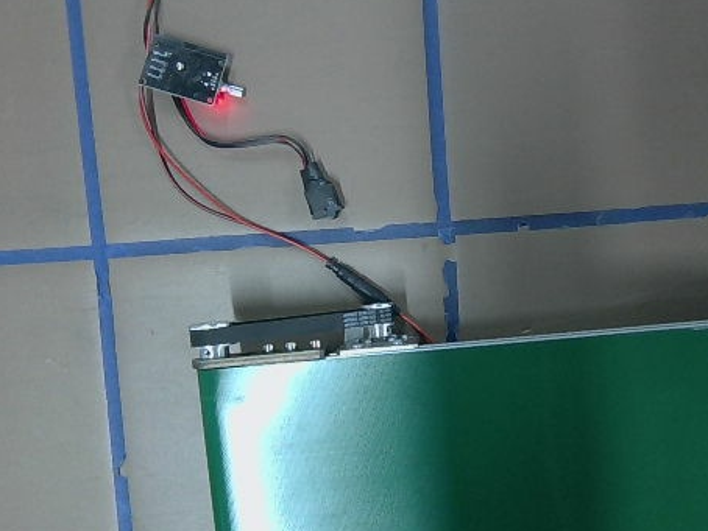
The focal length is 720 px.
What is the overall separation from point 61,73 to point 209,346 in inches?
8.80

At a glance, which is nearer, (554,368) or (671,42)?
(554,368)

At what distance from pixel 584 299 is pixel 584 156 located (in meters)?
0.097

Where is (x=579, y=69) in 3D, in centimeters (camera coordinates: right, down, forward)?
(15.0, -13.1, 48.2)

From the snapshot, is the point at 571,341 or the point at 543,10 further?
the point at 543,10

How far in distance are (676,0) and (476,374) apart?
283 mm

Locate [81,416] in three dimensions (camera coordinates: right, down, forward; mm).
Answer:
(-191, 107, 518)

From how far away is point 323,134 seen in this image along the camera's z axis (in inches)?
19.61

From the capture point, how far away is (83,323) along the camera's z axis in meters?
0.516

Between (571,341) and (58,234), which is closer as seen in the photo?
(571,341)

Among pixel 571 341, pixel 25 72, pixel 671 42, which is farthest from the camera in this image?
pixel 25 72

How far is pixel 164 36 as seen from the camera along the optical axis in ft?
1.616

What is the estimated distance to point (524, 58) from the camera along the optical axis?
485 mm

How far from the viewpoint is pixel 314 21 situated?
49.6 cm

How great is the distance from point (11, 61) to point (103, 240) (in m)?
0.136

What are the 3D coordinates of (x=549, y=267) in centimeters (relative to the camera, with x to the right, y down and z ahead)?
(13.3, 0.1, 48.7)

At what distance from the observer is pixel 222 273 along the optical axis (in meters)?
0.506

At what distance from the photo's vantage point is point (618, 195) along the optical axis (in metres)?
0.482

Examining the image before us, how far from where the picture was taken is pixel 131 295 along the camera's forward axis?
51.2 centimetres

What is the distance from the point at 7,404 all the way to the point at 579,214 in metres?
0.421

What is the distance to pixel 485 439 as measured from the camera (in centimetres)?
42.2

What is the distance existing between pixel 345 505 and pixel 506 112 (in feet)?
0.904

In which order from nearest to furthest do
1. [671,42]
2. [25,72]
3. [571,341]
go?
[571,341]
[671,42]
[25,72]
